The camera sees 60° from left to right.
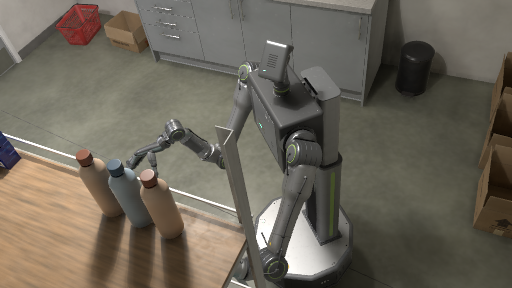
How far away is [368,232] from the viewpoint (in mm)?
2819

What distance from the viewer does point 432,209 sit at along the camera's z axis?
9.447ft

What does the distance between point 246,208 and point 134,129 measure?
2.941 m

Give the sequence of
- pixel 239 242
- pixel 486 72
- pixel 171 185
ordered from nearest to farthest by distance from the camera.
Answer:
pixel 239 242 → pixel 171 185 → pixel 486 72

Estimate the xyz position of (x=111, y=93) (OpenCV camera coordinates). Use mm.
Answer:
(-1301, -455, 4010)

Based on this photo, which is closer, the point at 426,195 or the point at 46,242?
the point at 46,242

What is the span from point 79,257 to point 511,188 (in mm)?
2816

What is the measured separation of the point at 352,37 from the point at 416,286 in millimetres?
1683

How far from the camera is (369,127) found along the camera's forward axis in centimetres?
340.8

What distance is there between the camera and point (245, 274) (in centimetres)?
159.8

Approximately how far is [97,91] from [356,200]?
2.518 m

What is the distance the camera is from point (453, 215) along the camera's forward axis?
9.301ft

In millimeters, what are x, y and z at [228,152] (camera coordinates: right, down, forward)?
(-47, 14, 753)

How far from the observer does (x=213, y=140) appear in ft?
11.454

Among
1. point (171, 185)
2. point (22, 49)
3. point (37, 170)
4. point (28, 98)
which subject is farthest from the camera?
point (22, 49)

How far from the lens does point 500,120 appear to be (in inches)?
123.69

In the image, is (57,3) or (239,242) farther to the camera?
(57,3)

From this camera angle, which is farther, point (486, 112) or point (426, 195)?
point (486, 112)

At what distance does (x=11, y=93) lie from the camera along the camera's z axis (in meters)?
4.166

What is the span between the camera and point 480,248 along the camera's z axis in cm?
267.0

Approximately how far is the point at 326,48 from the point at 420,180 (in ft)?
3.791

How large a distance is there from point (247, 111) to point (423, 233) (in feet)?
4.907

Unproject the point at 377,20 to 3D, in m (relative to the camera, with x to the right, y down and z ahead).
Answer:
(0.870, -0.884, 3.187)
